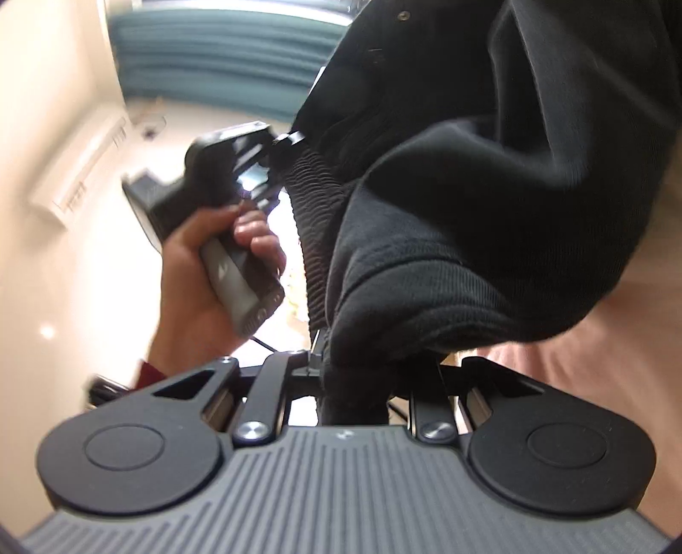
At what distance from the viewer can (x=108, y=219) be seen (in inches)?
57.68

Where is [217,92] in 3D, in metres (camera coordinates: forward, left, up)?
(1.691, 0.833, 1.116)

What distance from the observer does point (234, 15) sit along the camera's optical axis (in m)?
1.21

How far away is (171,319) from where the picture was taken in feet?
0.74

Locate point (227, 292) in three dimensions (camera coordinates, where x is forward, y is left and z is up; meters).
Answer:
(0.233, 0.092, -0.019)

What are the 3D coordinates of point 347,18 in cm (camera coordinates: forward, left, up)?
(129.9, 0.2, 130.9)

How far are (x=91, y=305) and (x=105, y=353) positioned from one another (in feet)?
0.92

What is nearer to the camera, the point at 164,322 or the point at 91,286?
the point at 164,322

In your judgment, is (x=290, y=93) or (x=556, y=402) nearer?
(x=556, y=402)

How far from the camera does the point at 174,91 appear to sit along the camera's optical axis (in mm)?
1685

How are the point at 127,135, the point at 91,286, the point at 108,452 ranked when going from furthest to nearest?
the point at 127,135 > the point at 91,286 > the point at 108,452

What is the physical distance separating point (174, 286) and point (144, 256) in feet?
5.10

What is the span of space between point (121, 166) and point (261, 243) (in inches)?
77.06

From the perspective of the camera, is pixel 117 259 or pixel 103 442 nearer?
pixel 103 442

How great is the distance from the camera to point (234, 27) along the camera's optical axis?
127.7 cm

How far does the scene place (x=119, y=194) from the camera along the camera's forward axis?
151.2 centimetres

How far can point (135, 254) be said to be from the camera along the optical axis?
4.762 ft

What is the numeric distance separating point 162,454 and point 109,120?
2293 mm

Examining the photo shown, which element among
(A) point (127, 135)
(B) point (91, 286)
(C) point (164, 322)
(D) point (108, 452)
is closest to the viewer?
(D) point (108, 452)

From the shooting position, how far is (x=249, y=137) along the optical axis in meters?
0.28

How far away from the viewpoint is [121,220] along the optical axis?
4.858 ft

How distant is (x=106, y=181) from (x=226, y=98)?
36.59 inches
